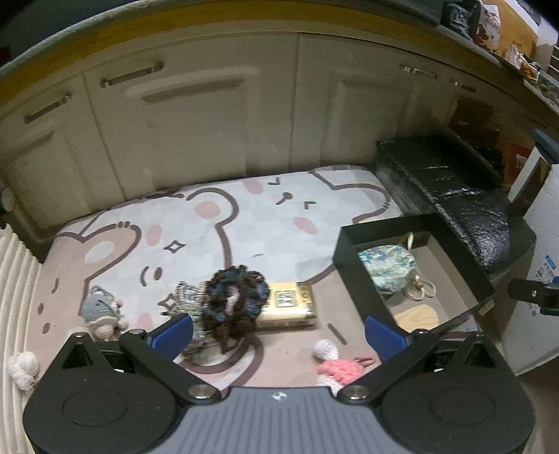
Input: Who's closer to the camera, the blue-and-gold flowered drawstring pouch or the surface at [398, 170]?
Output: No blue-and-gold flowered drawstring pouch in this image.
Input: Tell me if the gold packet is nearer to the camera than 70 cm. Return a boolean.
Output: True
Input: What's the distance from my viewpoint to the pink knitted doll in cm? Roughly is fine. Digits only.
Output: 25
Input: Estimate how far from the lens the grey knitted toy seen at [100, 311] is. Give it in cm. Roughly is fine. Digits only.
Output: 28
